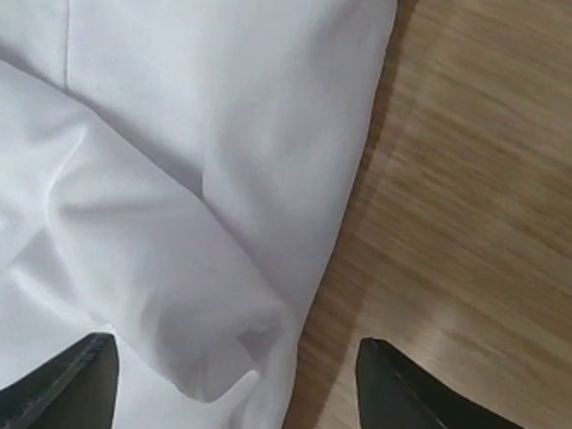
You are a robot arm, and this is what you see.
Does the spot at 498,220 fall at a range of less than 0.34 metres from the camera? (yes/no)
yes

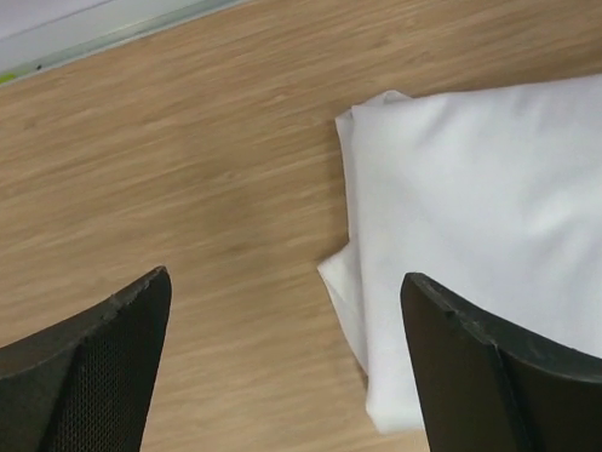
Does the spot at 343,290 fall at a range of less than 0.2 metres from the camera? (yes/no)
no

